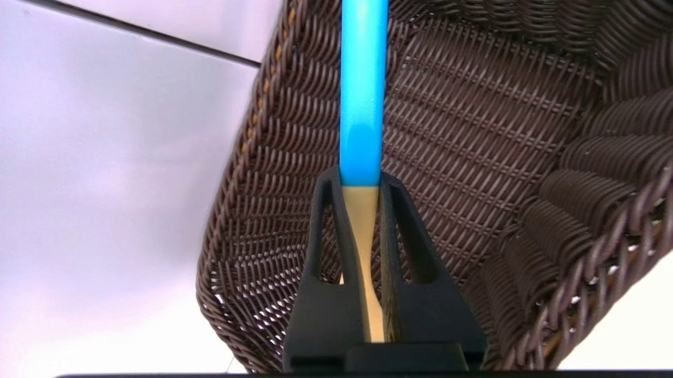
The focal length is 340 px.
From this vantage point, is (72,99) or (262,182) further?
(262,182)

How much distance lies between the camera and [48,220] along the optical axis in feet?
0.576

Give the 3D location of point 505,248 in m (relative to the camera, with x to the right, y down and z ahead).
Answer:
(0.106, 0.036, 0.211)

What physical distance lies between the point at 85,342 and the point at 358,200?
0.244 m

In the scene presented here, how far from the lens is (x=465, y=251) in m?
0.235

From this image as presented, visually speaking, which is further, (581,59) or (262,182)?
(262,182)

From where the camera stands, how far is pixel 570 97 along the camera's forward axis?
0.634 feet

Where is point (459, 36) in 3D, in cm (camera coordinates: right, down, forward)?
(8.3, -10.4, 22.6)

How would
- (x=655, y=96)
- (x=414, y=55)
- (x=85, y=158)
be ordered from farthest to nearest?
(x=414, y=55) > (x=85, y=158) > (x=655, y=96)

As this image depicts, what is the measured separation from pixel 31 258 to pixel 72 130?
78mm

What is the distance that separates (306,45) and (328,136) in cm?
6.9

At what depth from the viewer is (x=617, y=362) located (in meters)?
0.199

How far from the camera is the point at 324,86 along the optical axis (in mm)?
228

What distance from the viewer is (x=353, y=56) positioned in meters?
0.114

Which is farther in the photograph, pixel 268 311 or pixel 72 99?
pixel 268 311

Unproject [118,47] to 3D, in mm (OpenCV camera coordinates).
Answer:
(-100, -66, 154)

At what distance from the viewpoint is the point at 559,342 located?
0.128m

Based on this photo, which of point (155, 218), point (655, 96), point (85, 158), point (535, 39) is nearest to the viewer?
point (655, 96)

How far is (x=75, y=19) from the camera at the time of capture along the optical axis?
13.8cm

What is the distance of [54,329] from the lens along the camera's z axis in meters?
0.217

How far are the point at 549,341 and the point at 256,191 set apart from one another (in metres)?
0.186

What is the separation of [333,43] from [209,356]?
360mm

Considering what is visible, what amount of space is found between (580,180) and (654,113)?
0.038 meters
